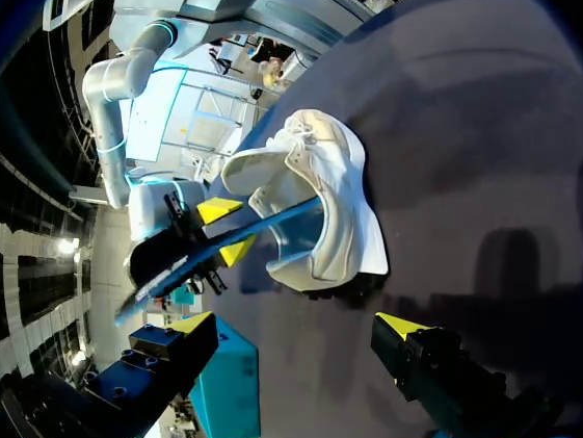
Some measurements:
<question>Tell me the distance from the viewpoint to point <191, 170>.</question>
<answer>Its depth is about 4.406 meters.</answer>
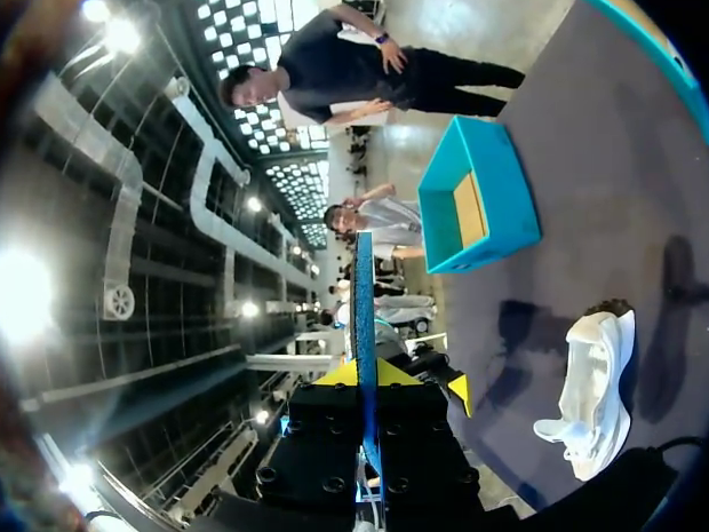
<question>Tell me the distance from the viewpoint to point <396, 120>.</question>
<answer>Its depth is about 4.334 meters.</answer>
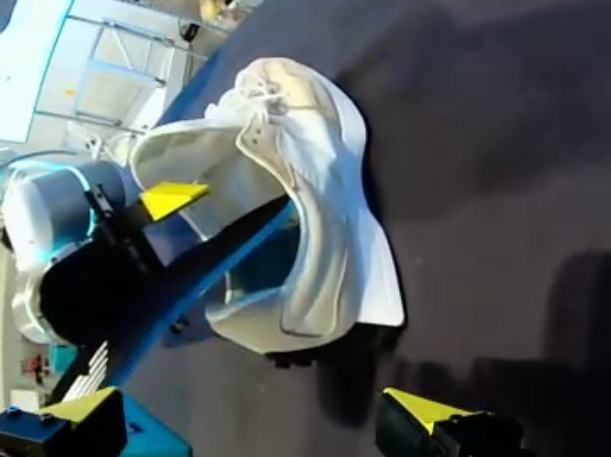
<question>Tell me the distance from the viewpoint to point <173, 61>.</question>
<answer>Its depth is about 3.012 meters.</answer>
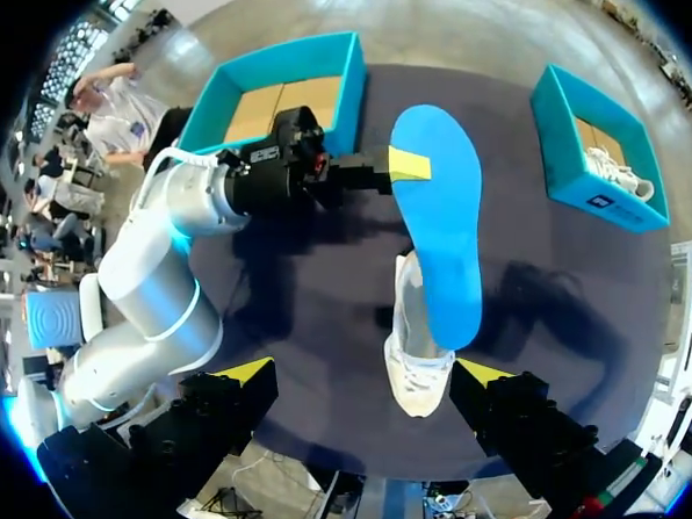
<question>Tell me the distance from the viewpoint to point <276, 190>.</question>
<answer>Its depth is about 0.203 meters.</answer>
